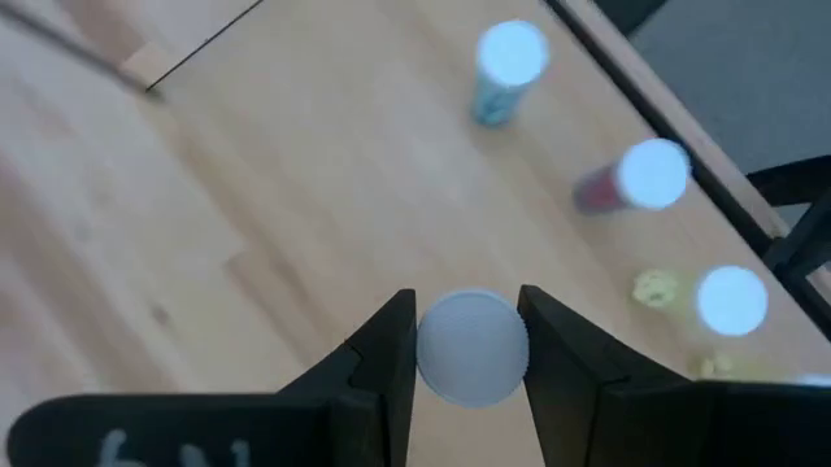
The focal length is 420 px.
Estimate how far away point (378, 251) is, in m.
0.22
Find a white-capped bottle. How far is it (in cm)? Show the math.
Pixel: (470, 349)
Endpoints: (473, 291), (473, 407)
Size in pixels = 407 − 291 = 116 px
Actual size ≈ 2.6 cm
Depth = focal length × actual size / size in pixels = 420 × 2.6 / 116 = 9.4 cm
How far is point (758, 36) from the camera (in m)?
1.10
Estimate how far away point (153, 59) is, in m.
0.28
